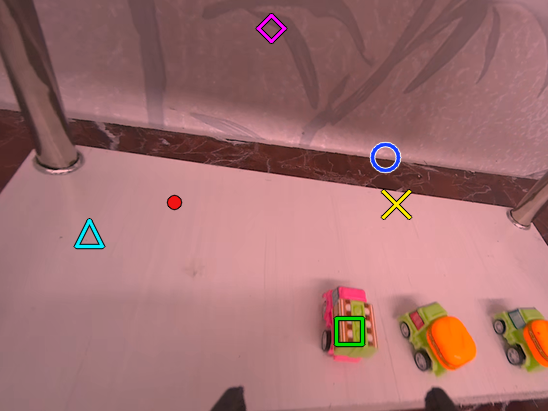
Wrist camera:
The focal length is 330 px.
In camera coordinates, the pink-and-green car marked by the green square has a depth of 19.2 centimeters.
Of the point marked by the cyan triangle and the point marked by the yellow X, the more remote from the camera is the point marked by the yellow X.
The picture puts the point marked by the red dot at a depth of 28.7 centimeters.
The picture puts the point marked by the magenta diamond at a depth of 41.3 centimeters.
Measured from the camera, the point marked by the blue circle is 52.9 centimeters away.
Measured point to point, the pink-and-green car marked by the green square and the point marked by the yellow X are 17.7 centimeters apart.
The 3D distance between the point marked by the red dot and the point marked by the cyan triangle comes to 5.9 centimeters.
